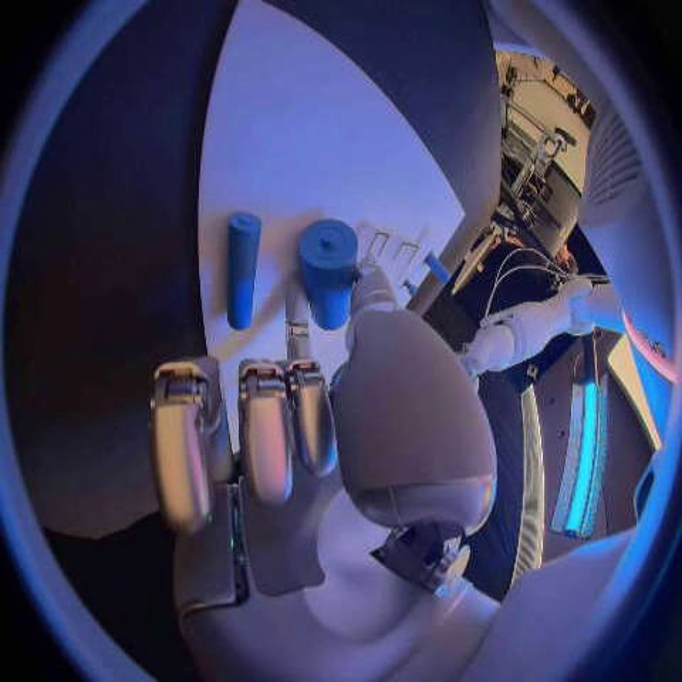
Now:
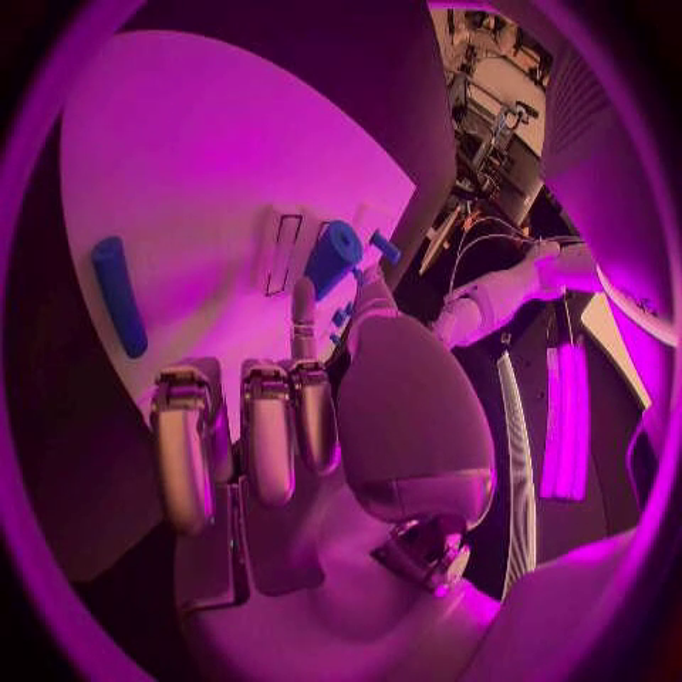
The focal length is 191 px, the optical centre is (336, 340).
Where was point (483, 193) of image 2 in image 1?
[522, 222]
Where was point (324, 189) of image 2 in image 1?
[404, 212]
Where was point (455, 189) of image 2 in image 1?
[495, 215]
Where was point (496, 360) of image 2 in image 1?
[520, 391]
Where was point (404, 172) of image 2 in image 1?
[459, 201]
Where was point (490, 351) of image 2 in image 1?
[515, 381]
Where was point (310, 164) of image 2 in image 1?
[399, 190]
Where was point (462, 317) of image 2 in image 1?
[496, 343]
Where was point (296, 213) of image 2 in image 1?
[386, 231]
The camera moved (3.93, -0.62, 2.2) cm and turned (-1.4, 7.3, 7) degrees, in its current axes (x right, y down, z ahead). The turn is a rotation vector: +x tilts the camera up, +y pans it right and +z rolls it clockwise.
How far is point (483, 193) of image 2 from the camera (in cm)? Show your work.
Match in image 1: (522, 222)
Lens distortion: too large to triangulate
Estimated depth ≈ 46.5 cm
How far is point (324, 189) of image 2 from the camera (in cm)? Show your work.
Match in image 1: (404, 212)
Lens distortion: too large to triangulate
Estimated depth ≈ 13.4 cm
